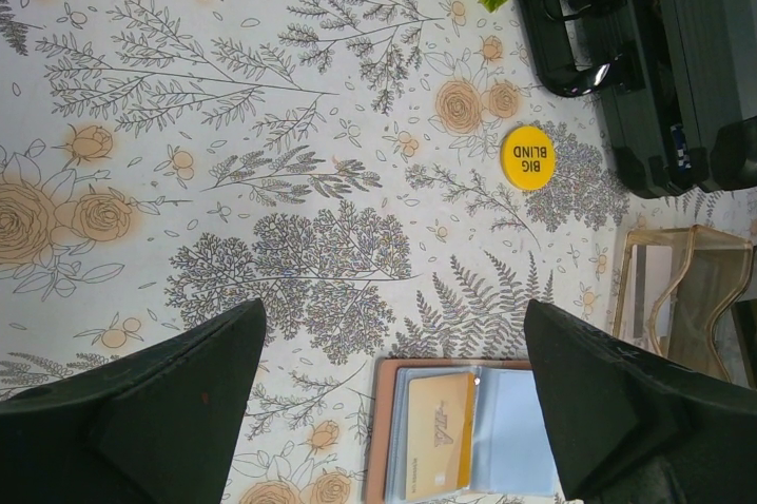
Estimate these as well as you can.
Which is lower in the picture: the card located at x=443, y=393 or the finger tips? the card located at x=443, y=393
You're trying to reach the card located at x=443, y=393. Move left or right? right
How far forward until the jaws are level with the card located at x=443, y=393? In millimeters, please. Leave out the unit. 50
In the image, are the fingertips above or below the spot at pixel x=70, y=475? above
